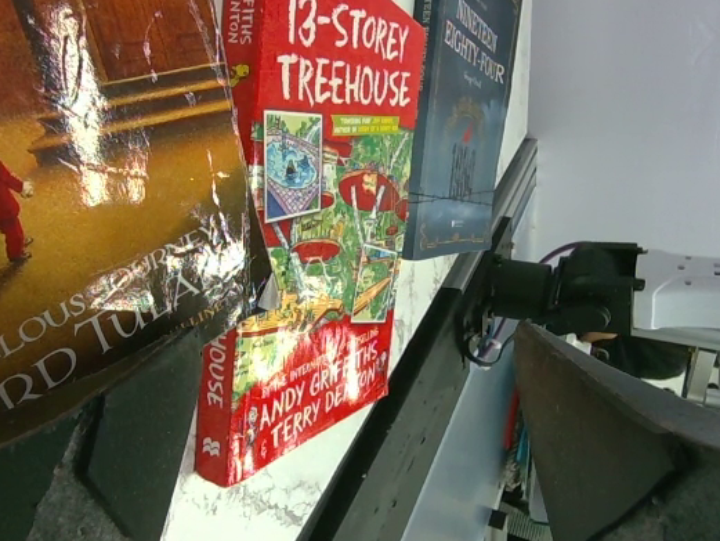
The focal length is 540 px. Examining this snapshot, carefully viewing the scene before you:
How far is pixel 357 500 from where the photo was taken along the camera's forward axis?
1.141 feet

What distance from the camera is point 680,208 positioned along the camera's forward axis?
0.760m

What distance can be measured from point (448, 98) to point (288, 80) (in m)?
0.184

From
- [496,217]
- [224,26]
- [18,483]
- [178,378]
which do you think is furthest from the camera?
[496,217]

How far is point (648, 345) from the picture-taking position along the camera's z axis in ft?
3.460

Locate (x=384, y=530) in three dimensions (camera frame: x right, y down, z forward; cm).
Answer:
(1.8, 19.1, 39.6)

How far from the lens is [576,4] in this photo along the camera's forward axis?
0.668 metres

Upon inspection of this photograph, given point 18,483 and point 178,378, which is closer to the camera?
point 18,483

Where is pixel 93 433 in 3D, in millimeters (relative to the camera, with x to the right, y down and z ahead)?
(-45, 27, 90)

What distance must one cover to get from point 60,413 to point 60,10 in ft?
0.249

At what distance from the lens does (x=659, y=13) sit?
638 mm

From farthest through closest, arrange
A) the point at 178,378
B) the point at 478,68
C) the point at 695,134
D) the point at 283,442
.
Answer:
the point at 695,134 → the point at 478,68 → the point at 283,442 → the point at 178,378

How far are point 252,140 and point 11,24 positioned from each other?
0.273 feet

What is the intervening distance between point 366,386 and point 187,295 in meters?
0.157

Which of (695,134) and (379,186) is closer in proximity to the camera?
(379,186)

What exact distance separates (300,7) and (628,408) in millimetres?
166

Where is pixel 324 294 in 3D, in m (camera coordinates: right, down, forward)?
(-0.015, 0.010, 0.233)

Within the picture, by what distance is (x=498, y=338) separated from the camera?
602 mm

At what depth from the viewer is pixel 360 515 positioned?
35.3 centimetres

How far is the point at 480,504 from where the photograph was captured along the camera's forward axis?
29.62 inches

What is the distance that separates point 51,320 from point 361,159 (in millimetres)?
156

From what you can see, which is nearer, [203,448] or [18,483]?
[18,483]

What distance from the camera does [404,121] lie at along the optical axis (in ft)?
0.907
